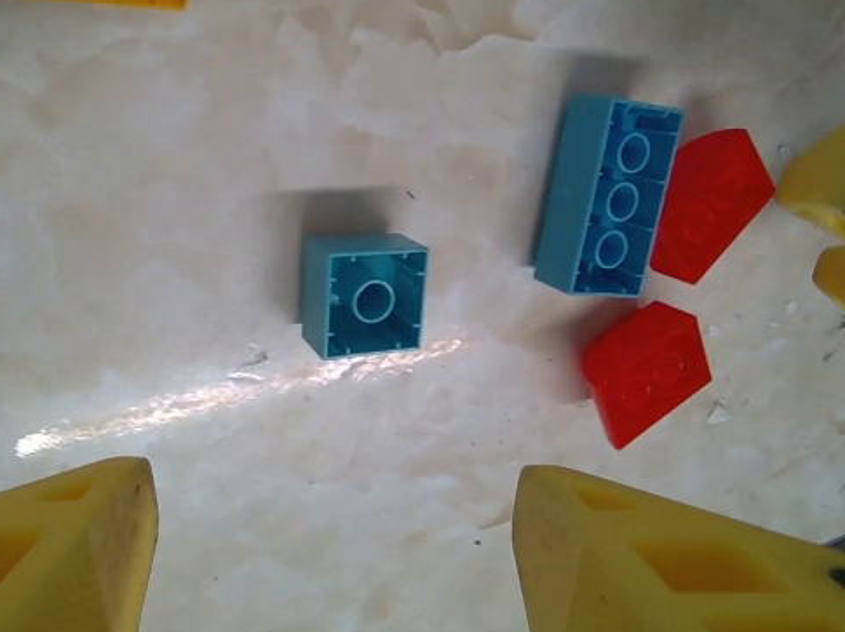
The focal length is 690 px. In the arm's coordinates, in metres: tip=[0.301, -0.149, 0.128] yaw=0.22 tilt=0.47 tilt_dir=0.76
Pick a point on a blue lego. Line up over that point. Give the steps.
Blue lego: at (612, 166)
Where the gripper would land: (177, 283)
Offset right in the image: about 0.134 m
Offset up in the image: about 0.031 m
Image right, in the arm's axes = (cos(yaw), sin(yaw)) = (cos(0.22), sin(0.22)) = (0.976, 0.218)
Image up, in the arm's axes = (-sin(yaw), cos(yaw)) = (-0.218, 0.976)
Move = offset right * image right + offset up * image up = 0.134 * (0.976, 0.218) + 0.031 * (-0.218, 0.976) = (0.124, 0.059) m
New position = tip + move = (0.301, -0.149) + (0.124, 0.059) = (0.425, -0.090) m
Distance to move = sqrt(0.124^2 + 0.059^2) = 0.137 m
Already lined up (within 0.02 m)? 0.137 >= 0.02, so no
